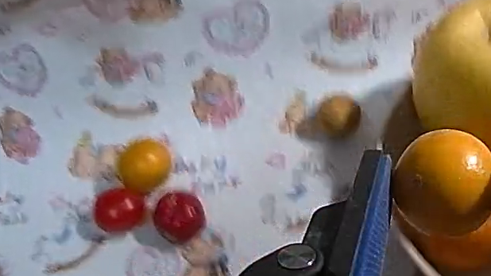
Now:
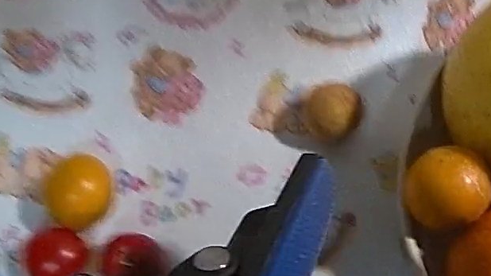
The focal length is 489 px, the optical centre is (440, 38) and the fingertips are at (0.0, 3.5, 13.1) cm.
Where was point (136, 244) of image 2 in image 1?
[184, 201]
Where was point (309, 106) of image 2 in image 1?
[321, 114]
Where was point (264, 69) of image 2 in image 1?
[288, 88]
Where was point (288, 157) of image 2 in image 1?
[304, 149]
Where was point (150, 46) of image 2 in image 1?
[205, 68]
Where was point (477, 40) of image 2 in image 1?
[427, 41]
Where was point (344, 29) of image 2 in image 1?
[348, 59]
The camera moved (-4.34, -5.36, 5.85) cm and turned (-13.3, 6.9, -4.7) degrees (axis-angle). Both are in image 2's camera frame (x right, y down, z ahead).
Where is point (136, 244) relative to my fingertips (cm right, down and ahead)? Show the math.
Same point in image 1: (184, 201)
Lens distortion: too large to triangulate
Depth by eye ≈ 13.1 cm
Right of the camera ≈ -10.3 cm
Down from the camera ≈ 7.0 cm
Offset = (right, down, depth) - fingertips = (-10.3, 7.0, 13.1) - (0.0, 3.5, 13.1) = (-10.3, 3.5, 0.0) cm
If I closed now, would that point be between the fingertips? no
